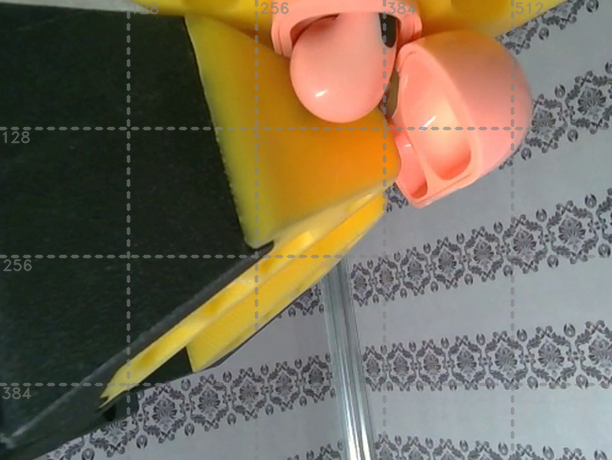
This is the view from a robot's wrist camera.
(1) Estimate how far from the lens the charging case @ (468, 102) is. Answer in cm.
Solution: 6 centimetres.
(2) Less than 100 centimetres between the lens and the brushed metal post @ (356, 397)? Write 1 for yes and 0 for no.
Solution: 1
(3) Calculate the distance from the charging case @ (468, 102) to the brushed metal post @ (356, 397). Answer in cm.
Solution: 78 centimetres.
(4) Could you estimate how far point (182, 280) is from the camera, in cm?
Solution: 6 centimetres.
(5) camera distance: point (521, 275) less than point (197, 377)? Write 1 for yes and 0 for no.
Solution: 1
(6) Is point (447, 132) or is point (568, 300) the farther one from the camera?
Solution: Point (568, 300).
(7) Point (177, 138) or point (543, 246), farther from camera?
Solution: Point (543, 246).
